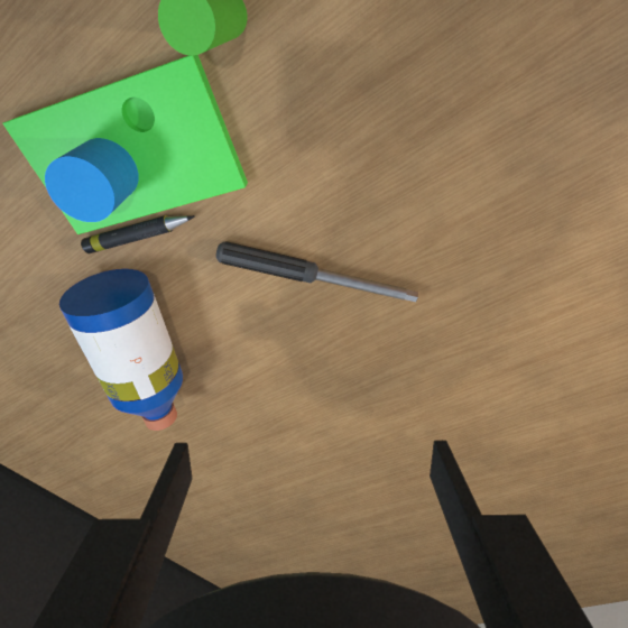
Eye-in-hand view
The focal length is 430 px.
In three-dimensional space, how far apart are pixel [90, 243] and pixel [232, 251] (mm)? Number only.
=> 109
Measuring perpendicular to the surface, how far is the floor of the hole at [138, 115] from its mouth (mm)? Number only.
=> 7
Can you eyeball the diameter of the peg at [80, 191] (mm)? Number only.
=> 41
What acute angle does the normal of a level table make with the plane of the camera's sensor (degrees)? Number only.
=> 53
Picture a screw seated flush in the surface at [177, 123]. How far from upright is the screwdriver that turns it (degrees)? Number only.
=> 0
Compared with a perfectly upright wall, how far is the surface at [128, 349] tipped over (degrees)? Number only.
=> 58
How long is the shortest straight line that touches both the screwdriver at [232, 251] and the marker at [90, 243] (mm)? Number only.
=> 26
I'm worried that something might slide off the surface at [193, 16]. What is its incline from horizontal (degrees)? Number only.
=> 0
